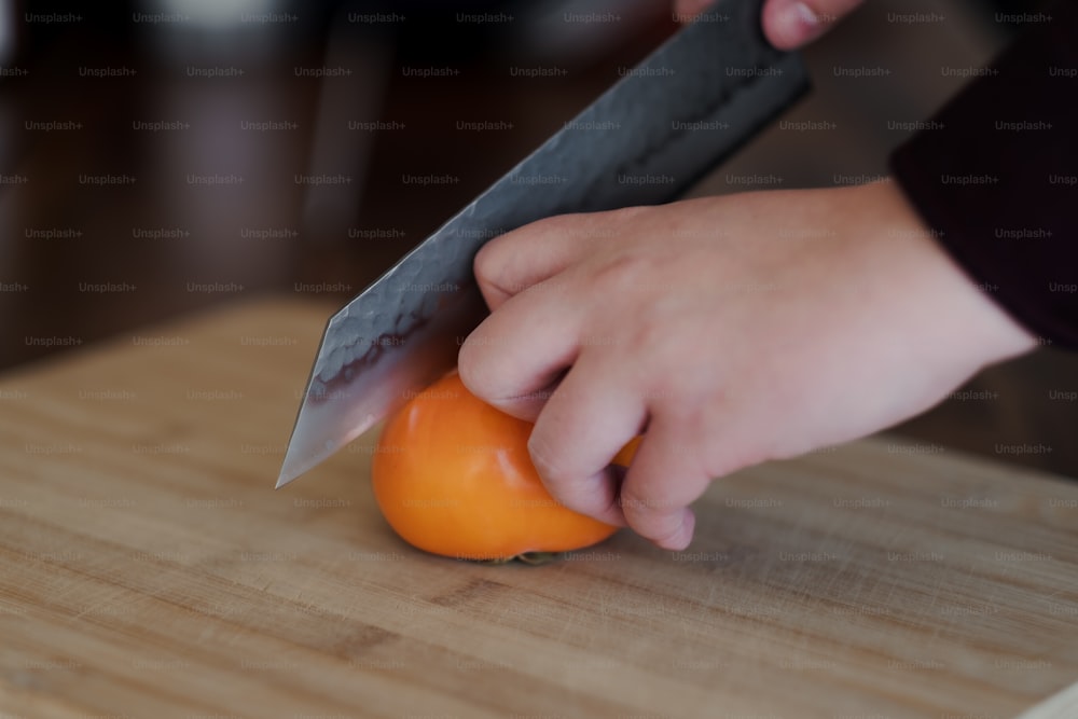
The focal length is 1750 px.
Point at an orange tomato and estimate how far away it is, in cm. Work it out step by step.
Position in the image: (470, 482)
Opposite edges: (384, 430), (582, 547)
Span in the image = sqrt((582 - 384)**2 + (547 - 430)**2) = 230 px
True span ~ 5.8 cm
Distance from the camera = focal length * true span / span in the image = 1750 * 5.8 / 230 = 44.1 cm
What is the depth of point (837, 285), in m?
0.370
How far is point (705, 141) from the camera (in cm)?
48.8
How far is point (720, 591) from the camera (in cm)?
43.2
